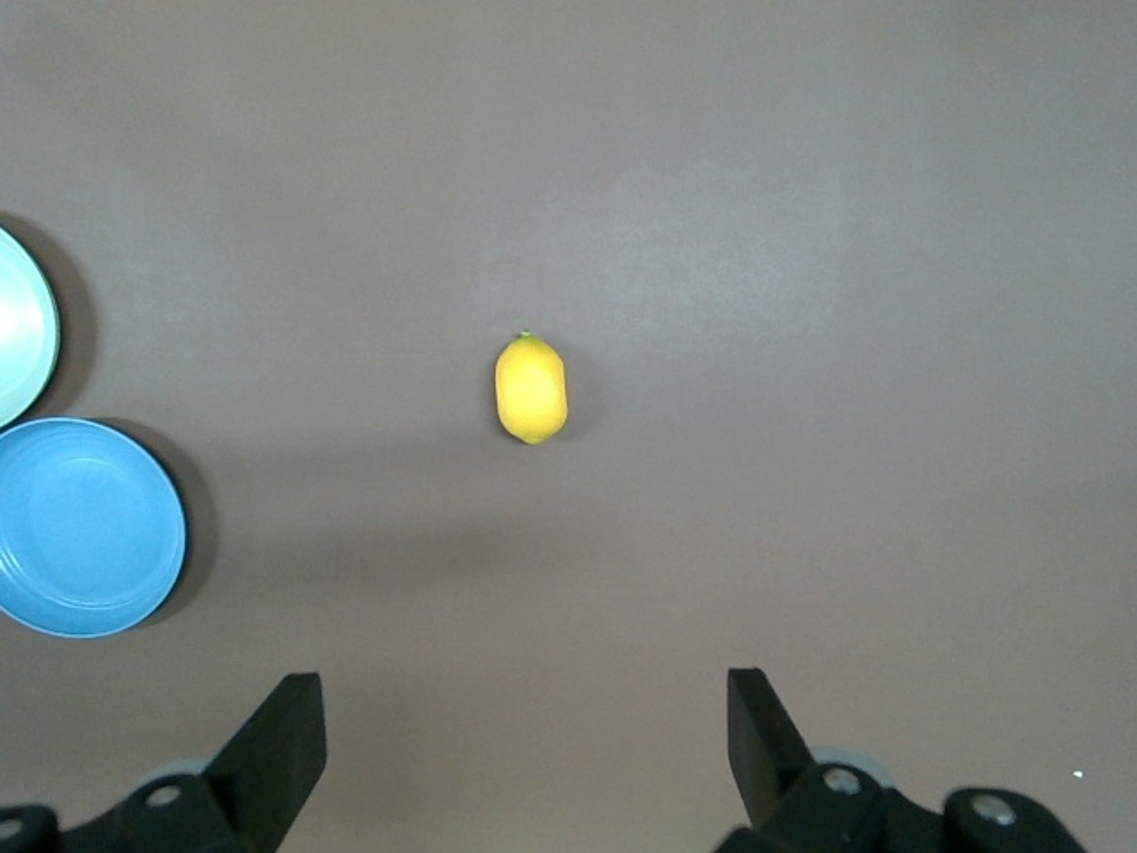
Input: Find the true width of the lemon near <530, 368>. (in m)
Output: approx. 0.055 m
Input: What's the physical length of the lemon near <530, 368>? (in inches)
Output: approx. 3.6 in
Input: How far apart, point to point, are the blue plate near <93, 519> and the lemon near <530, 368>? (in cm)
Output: approx. 42.2 cm
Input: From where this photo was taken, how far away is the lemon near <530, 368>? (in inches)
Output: approx. 21.4 in
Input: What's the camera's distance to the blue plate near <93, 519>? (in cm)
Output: approx. 61.0 cm
